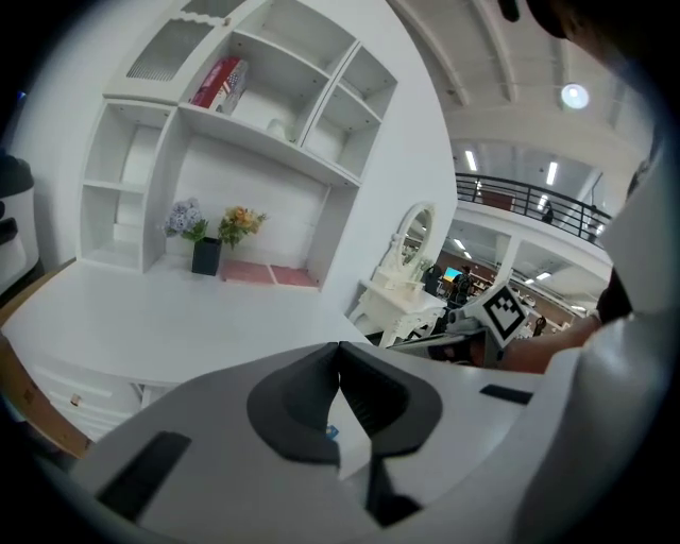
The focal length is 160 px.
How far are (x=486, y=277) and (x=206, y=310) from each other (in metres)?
6.427

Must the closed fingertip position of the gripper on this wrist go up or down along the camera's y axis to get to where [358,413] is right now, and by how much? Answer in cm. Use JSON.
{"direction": "down", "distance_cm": 3.8}

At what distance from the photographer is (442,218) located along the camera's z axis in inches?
68.26

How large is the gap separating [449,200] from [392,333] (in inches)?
72.17

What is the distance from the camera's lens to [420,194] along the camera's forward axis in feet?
4.272

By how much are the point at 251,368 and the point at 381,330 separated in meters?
2.052

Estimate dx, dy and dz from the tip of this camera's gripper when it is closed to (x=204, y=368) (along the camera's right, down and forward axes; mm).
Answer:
(-259, 137, 109)

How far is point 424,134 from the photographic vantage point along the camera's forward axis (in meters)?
1.039

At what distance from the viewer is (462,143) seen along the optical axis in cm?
313.2

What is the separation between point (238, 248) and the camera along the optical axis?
2.239ft

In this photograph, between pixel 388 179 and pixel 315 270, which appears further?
pixel 388 179

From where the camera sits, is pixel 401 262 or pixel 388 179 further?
pixel 401 262

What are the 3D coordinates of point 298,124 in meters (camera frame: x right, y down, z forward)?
(-0.153, -0.547, 0.484)

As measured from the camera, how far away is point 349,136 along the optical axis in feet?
2.400

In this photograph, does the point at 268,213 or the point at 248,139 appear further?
the point at 268,213

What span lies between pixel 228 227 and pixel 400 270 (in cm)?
135.5

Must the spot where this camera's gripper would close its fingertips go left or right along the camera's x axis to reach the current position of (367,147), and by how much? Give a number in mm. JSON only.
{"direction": "right", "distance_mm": 123}

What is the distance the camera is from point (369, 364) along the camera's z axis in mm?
75

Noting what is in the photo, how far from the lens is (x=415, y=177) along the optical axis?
1180 mm

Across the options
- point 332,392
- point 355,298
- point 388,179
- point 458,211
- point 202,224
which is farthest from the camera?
point 458,211

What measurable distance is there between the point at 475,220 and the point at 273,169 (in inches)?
170.85

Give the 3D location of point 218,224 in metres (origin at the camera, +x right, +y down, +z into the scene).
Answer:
(-0.525, -0.187, 0.597)

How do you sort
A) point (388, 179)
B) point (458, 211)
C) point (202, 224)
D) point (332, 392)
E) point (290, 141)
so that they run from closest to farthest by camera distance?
point (332, 392)
point (202, 224)
point (290, 141)
point (388, 179)
point (458, 211)

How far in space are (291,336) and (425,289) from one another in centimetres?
187.2

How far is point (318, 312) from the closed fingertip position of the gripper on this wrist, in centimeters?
48.6

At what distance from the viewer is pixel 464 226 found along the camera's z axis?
3.866 meters

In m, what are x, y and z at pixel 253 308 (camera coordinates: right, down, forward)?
(-0.260, 0.128, 0.452)
